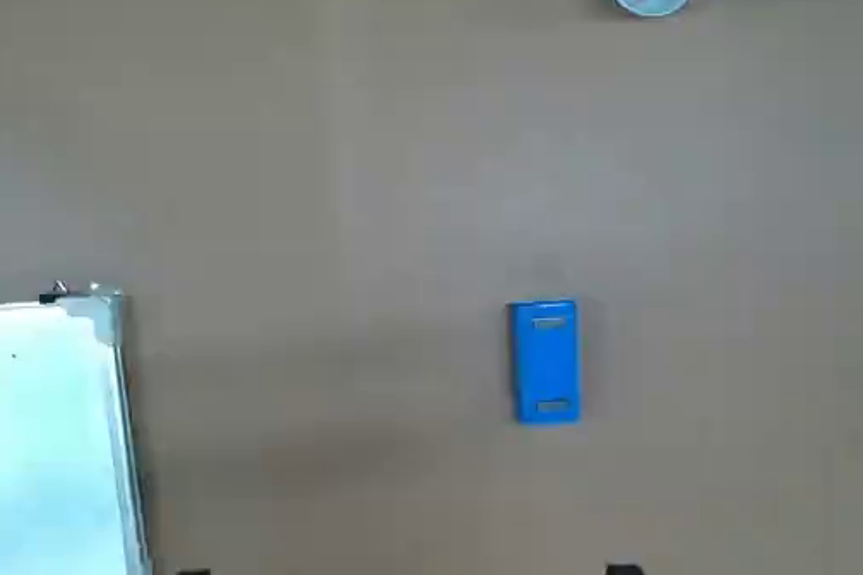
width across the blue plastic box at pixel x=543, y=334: 5.7 cm.
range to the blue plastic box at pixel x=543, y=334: 57.3 cm.
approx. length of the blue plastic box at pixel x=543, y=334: 10.7 cm.
